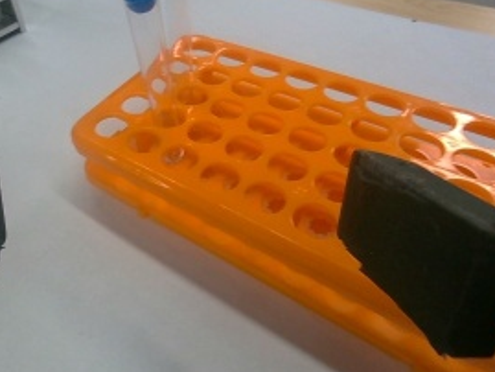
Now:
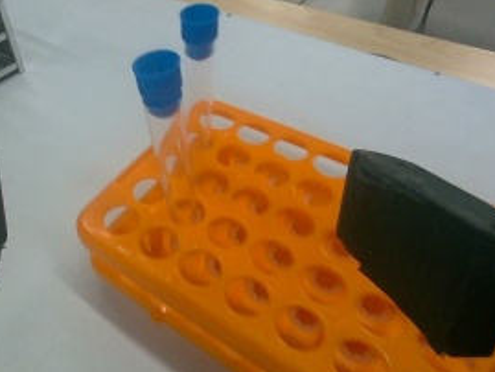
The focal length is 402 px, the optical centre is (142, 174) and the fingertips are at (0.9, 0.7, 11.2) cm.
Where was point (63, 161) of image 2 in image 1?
[62, 102]
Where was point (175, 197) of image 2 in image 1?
[159, 108]
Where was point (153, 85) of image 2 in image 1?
out of view
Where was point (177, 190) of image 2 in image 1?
[161, 103]
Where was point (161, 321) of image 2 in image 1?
[147, 216]
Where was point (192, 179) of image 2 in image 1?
[175, 94]
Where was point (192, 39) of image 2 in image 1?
out of view
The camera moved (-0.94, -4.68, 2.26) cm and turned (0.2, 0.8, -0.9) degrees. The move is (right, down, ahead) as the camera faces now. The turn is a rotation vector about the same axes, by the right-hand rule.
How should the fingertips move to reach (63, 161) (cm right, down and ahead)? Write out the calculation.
In image 1: (62, 102)
Lens distortion: small
With the camera's turn undone = (62, 102) rotated by (-0.2, -0.8, 0.9) degrees = (57, 102)
Shift in y = 102 - 161 = -59 px
Pixels from centre = 102 - 174 = -72 px
Depth = (focal length × move down - pixels from centre × move ahead) / shift = (402 × (-4.68) - (-72) × 2.26) / (-59) = (-1881.36 - (-162.72)) / (-59) = -1718.64 / (-59) = 29.1 cm
Right of the camera = (x - centre x) × depth / focal length = (63 - 142) × 29.1 / 402 = -5.7 cm
Down from the camera = (y - centre y) × depth / focal length = (161 - 174) × 29.1 / 402 = -0.9 cm
Offset = (right, down, depth) - fingertips = (-5.7, -0.9, 29.1) - (0.9, 0.7, 11.2) = (-6.6, -1.6, 17.9) cm
Would closing now pinch that exact spot? no
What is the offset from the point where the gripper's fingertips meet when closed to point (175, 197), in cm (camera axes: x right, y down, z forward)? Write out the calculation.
In image 1: (159, 108)
Lens distortion: small
With the camera's turn undone = (159, 108) rotated by (-0.2, -0.8, 0.9) degrees = (154, 110)
Shift in y = 110 - 197 = -87 px
Pixels from centre = 110 - 174 = -64 px
Depth = (focal length × move down - pixels from centre × move ahead) / shift = (402 × (-4.68) - (-64) × 2.26) / (-87) = (-1881.36 - (-144.64)) / (-87) = -1736.72 / (-87) = 20.0 cm
Right of the camera = (x - centre x) × depth / focal length = (175 - 142) × 20.0 / 402 = 1.6 cm
Down from the camera = (y - centre y) × depth / focal length = (197 - 174) × 20.0 / 402 = 1.1 cm
Offset = (right, down, depth) - fingertips = (1.6, 1.1, 20.0) - (0.9, 0.7, 11.2) = (0.7, 0.4, 8.8) cm
Would closing now pinch that exact spot? no
